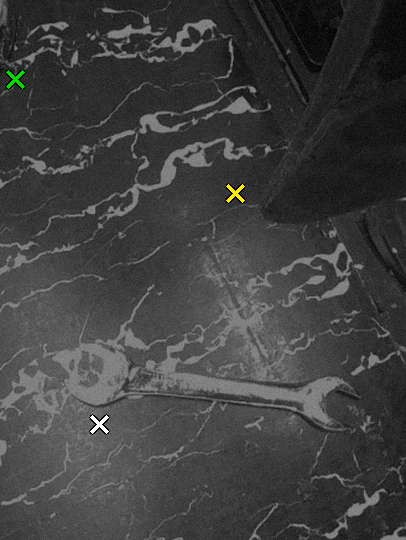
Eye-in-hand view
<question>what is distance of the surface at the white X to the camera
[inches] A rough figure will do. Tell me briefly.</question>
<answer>About 15 inches from the camera.</answer>
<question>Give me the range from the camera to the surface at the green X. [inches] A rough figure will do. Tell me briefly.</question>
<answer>Roughly 19 inches from the viewpoint.</answer>
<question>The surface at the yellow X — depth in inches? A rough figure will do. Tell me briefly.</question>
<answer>Depth: 18 inches.</answer>
